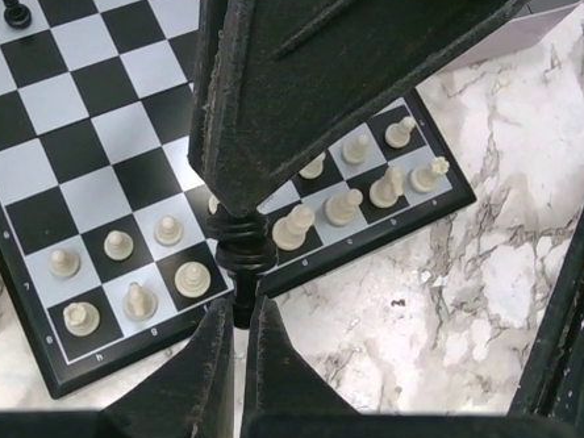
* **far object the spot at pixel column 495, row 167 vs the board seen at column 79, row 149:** The spot at pixel column 495, row 167.
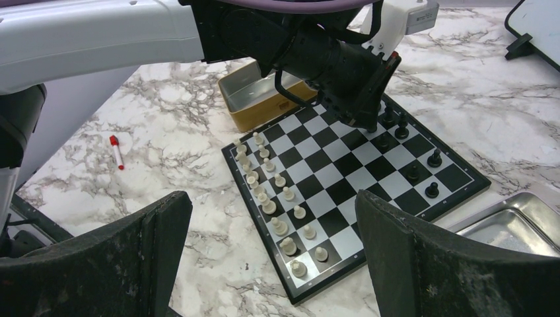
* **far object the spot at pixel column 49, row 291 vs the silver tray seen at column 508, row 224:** The silver tray seen at column 508, row 224.
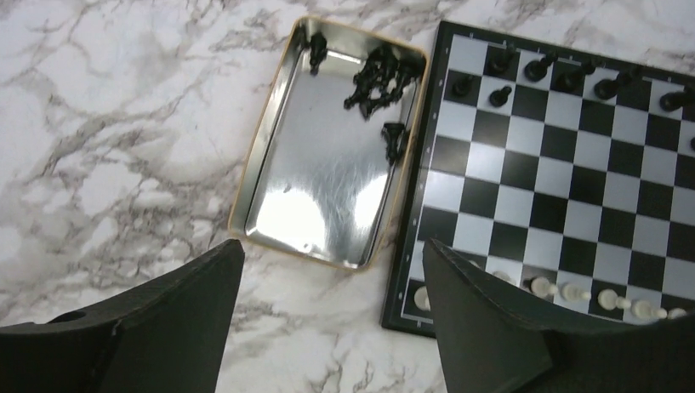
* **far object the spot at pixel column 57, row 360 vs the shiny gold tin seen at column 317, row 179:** The shiny gold tin seen at column 317, row 179.
